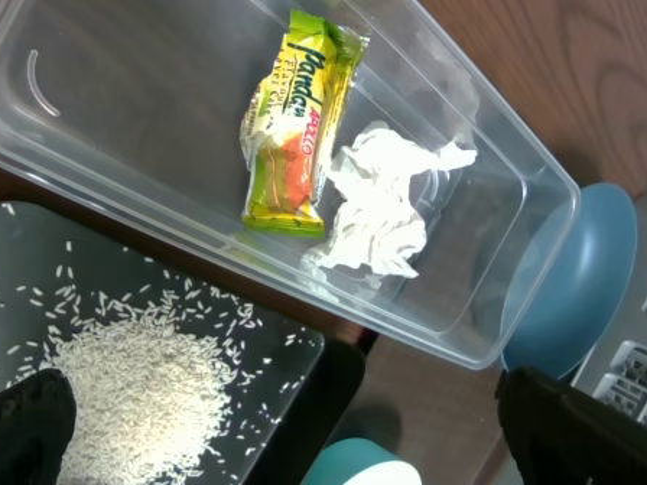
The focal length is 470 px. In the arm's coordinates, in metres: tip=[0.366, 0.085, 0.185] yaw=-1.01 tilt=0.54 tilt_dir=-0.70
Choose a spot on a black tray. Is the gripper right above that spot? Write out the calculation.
Black tray: at (5, 247)
Where the gripper would land: (110, 198)
Error right in the picture ≈ -0.052 m
Error up in the picture ≈ -0.022 m
Picture right, in the arm's axes = (cos(yaw), sin(yaw)) = (cos(-1.01), sin(-1.01)) = (0.532, -0.847)
Picture up, in the arm's axes = (-sin(yaw), cos(yaw)) = (0.847, 0.532)
Move = error right × picture right + error up × picture up = -0.052 × (0.532, -0.847) + (-0.022) × (0.847, 0.532) = (-0.046, 0.032) m
Goal = tip + move = (0.366, 0.085) + (-0.046, 0.032) = (0.320, 0.117) m
Length of the move = √((-0.046)² + 0.032²) = 0.056 m
Lined up (within 0.02 m)? 0.056 ≥ 0.02, so no
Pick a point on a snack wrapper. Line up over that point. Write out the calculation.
Snack wrapper: at (293, 117)
Where the gripper would land: (110, 198)
Error right in the picture ≈ 0.091 m
Error up in the picture ≈ 0.042 m
Picture right, in the arm's axes = (cos(yaw), sin(yaw)) = (cos(-1.01), sin(-1.01)) = (0.532, -0.847)
Picture up, in the arm's axes = (-sin(yaw), cos(yaw)) = (0.847, 0.532)
Move = error right × picture right + error up × picture up = 0.091 × (0.532, -0.847) + 0.042 × (0.847, 0.532) = (0.084, -0.055) m
Goal = tip + move = (0.366, 0.085) + (0.084, -0.055) = (0.450, 0.030) m
Length of the move = √(0.084² + (-0.055)²) = 0.100 m
Lined up to begin with (within 0.02 m)? 0.100 ≥ 0.02, so no
